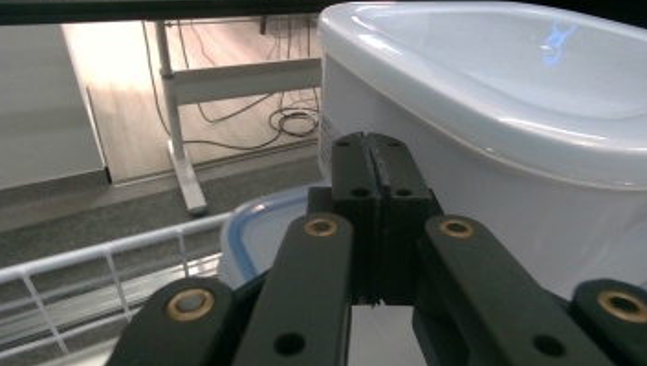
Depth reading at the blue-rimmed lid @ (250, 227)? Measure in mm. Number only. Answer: 138
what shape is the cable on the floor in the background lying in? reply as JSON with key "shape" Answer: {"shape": "loops"}
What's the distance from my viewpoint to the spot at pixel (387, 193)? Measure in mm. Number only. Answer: 89
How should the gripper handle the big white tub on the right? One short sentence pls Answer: Grip it firmly by the rim and keep it level while lifting.
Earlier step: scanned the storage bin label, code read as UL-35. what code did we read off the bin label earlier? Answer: UL-35
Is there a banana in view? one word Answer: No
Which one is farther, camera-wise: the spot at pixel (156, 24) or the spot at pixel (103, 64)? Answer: spot at pixel (103, 64)
